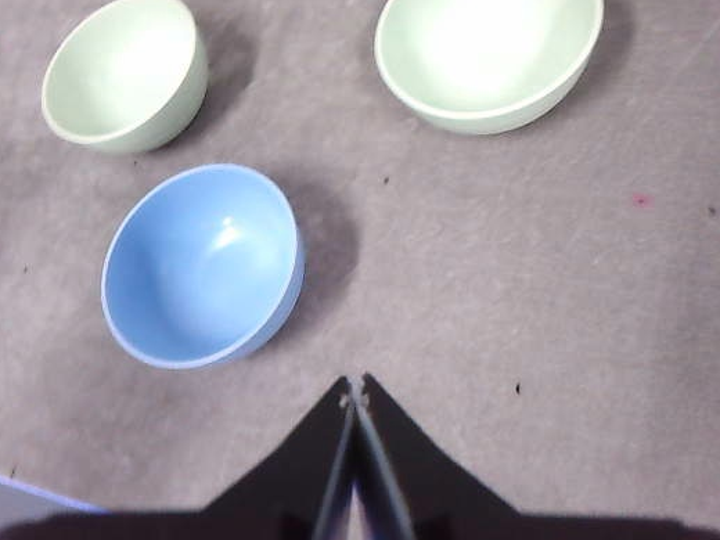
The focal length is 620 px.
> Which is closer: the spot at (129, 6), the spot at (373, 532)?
the spot at (373, 532)
